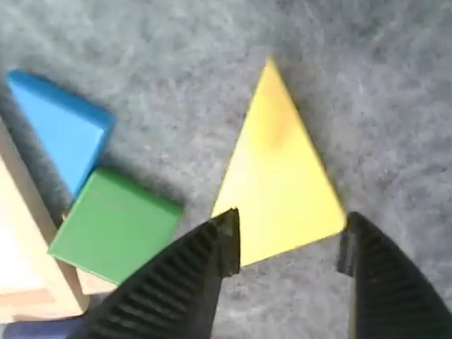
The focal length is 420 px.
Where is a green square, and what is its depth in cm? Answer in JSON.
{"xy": [118, 225], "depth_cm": 15.5}
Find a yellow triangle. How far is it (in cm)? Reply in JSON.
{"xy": [277, 183], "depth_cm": 15.6}
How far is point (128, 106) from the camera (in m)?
0.14
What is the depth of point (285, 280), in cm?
18.0
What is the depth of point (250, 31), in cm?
13.1
